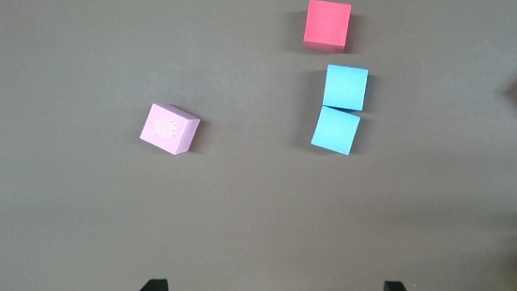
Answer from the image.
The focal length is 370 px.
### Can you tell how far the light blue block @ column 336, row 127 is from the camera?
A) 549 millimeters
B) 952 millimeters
A

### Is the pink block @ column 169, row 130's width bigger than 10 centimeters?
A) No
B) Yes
A

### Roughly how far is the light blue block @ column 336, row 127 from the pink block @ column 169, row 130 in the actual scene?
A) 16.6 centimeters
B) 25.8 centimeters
B

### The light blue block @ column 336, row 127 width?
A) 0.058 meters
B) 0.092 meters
A

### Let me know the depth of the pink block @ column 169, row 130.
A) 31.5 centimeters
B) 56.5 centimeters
B

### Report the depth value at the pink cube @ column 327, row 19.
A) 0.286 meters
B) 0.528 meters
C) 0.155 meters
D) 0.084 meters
B

